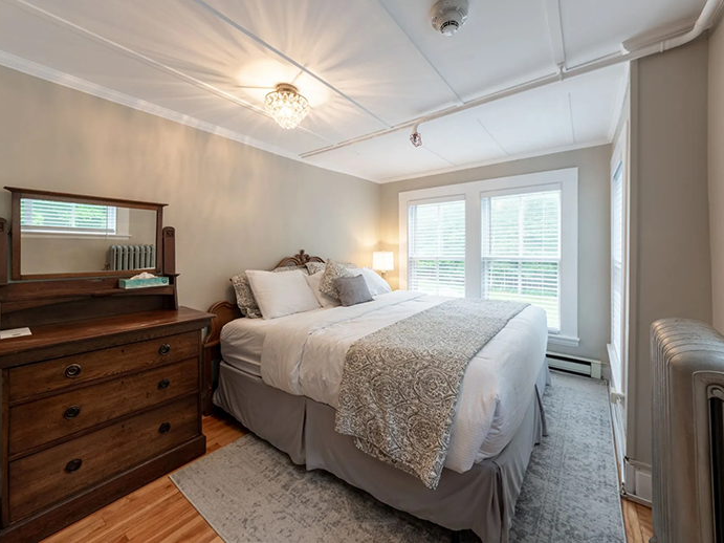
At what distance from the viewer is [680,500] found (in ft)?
2.28

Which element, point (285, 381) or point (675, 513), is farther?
point (285, 381)

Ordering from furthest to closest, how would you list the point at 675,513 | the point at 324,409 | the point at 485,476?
the point at 324,409, the point at 485,476, the point at 675,513

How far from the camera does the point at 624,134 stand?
196 centimetres

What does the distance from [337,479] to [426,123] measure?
2.85 m

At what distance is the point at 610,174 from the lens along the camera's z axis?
313 cm

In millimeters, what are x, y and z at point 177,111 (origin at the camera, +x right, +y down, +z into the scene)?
(-1514, -1315, 2508)

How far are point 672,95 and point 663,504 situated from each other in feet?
6.36

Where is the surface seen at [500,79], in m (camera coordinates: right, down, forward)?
(0.94, -1.30, 2.03)

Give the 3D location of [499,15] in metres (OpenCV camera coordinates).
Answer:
(0.67, -1.26, 1.48)

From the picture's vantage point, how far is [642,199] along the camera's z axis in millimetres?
1672

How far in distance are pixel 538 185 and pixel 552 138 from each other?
1.78 feet

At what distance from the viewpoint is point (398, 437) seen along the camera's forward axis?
57.1 inches

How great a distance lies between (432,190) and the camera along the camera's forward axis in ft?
14.3

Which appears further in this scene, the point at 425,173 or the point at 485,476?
the point at 425,173

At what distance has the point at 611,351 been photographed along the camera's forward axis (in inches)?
114

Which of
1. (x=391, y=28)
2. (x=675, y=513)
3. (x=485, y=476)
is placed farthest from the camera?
(x=391, y=28)

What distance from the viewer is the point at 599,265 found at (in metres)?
3.22

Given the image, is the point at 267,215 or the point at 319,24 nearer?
the point at 319,24

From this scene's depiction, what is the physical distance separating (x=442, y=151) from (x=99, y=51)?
2.99 meters

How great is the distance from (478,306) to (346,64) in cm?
217

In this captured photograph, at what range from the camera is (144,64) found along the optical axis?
1.87 metres

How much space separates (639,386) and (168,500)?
9.02ft
